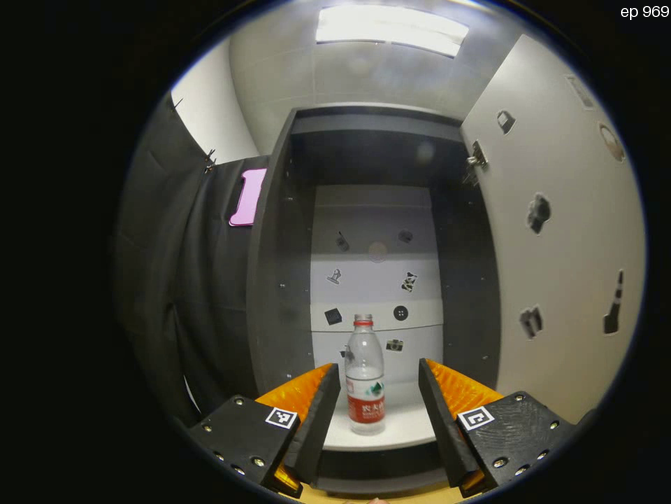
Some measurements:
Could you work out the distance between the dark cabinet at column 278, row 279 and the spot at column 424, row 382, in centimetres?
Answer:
My estimate is 25.4 cm.
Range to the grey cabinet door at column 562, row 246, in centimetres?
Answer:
It's 13.9 cm away.
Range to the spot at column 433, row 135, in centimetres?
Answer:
Looks like 32.1 cm.
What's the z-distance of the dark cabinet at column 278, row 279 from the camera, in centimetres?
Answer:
Estimated at 32.1 cm.
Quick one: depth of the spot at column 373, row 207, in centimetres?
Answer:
Around 59.2 cm.
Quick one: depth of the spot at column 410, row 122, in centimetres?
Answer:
32.5 cm.
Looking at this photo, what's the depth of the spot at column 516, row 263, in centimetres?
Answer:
Looks like 22.0 cm.
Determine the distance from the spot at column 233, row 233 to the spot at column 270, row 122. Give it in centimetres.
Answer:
I get 218.5 cm.
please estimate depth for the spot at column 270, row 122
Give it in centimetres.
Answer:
219.1 cm.
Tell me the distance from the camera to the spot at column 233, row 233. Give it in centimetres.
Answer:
Approximately 83.7 cm.
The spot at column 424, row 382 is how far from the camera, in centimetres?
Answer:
Roughly 11.8 cm.
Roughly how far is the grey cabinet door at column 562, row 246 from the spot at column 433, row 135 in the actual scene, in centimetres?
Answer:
Estimated: 30.3 cm.
